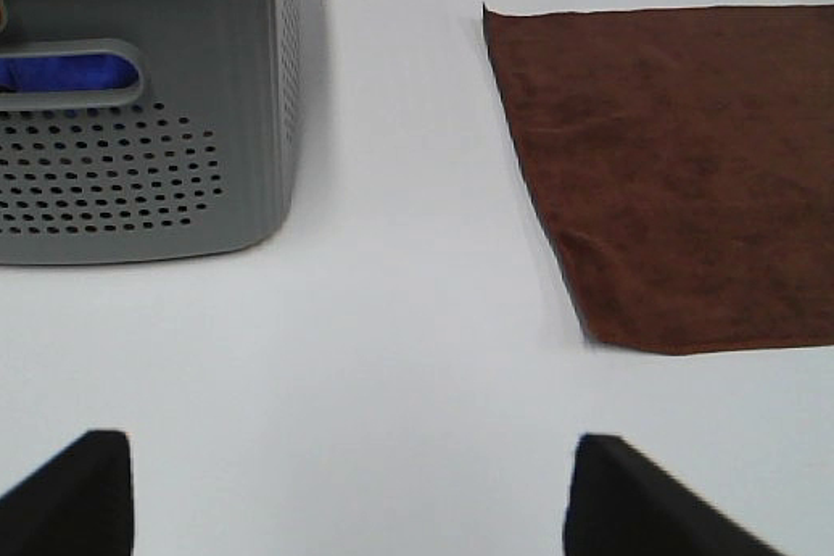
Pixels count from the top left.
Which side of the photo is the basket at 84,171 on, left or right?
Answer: Left.
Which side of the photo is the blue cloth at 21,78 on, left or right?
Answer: Left.
